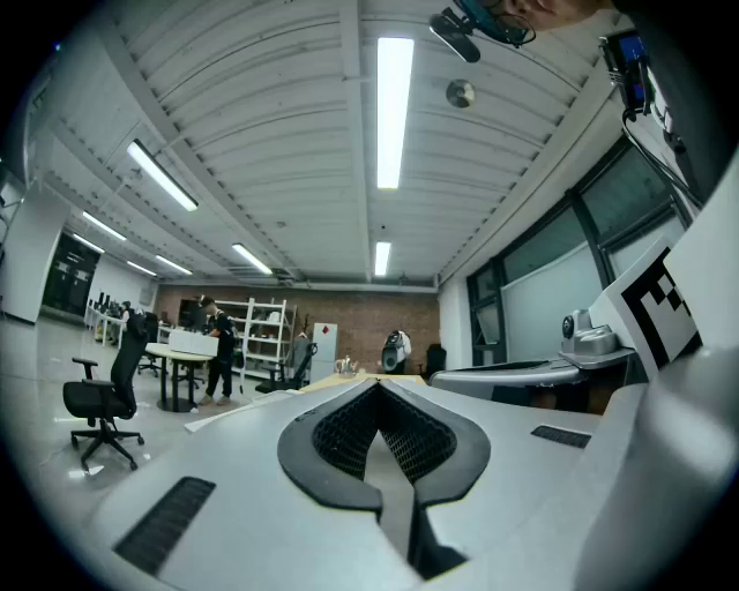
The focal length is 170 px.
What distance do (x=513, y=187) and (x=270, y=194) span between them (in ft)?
9.98

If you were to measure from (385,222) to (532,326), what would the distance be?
2563 mm

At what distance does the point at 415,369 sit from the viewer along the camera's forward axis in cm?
403.2

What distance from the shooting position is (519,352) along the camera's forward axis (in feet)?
6.69

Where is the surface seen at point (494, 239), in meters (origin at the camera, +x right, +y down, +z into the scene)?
(1.830, -0.827, 2.263)

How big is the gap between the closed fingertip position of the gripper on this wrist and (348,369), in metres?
1.85

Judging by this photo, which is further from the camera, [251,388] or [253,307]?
[253,307]

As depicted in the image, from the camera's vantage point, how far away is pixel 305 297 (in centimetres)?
453.2

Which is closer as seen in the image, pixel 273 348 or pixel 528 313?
pixel 528 313

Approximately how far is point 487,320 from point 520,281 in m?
1.01

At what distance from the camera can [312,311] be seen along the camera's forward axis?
443.7 cm

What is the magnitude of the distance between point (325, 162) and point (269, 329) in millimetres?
4046

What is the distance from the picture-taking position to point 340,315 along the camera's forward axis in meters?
4.43

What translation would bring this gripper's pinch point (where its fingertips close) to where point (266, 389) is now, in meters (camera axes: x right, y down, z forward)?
(-1.317, 1.115, 1.671)

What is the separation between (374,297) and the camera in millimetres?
4571

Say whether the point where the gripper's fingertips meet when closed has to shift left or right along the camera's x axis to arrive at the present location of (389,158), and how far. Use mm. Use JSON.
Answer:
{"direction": "right", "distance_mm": 124}

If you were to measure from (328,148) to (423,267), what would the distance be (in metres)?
3.11

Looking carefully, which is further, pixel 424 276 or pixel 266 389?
pixel 424 276

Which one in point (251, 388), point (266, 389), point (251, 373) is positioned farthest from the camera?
point (251, 373)

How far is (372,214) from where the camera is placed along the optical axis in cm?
232.3

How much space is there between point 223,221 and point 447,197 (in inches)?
128.64

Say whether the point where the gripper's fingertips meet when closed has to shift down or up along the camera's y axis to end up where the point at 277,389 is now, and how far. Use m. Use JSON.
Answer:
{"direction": "down", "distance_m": 1.113}

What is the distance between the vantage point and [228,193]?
1.77m

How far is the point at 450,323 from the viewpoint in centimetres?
375.4

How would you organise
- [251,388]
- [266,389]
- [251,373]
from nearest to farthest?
[266,389], [251,388], [251,373]

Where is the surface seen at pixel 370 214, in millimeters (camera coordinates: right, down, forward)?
(-46, -1128, 2325)

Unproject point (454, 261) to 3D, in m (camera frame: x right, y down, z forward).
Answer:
(1.681, -0.681, 3.403)
